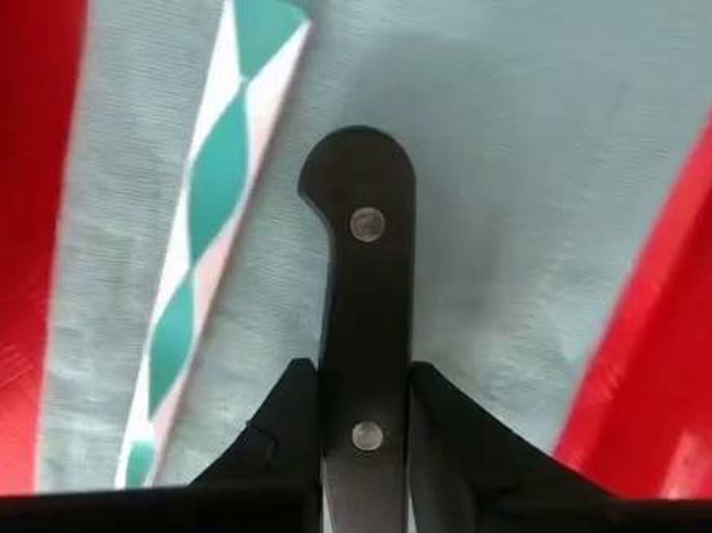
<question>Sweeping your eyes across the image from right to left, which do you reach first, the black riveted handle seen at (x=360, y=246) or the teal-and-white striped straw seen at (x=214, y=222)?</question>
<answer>the black riveted handle</answer>
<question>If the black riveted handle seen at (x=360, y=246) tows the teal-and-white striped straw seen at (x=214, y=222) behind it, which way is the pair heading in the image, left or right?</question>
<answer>right</answer>
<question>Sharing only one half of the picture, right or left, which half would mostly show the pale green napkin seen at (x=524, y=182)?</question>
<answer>right</answer>
